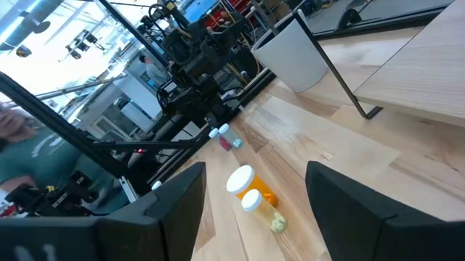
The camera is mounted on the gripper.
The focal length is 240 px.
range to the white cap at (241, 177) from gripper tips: 21 cm
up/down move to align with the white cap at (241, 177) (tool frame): 11 cm down
